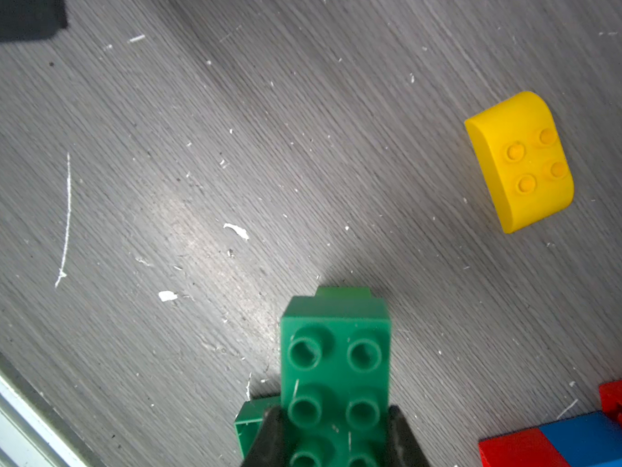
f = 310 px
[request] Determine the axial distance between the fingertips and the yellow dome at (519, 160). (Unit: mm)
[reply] Approx. 85 mm
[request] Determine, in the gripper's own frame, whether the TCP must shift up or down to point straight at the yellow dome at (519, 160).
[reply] Up
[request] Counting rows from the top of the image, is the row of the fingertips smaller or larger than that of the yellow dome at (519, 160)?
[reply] Larger
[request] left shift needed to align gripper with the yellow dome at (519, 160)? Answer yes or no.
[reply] No
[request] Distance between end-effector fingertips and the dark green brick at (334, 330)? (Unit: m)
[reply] Approx. 0.033 m
